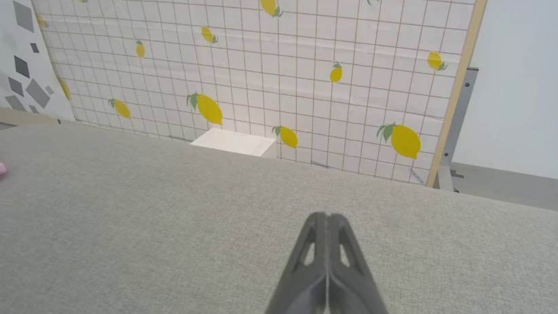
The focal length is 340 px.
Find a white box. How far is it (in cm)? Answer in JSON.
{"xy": [225, 140], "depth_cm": 98.9}
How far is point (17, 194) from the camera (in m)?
0.36
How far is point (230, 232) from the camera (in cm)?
32.2
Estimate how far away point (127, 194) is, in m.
0.37
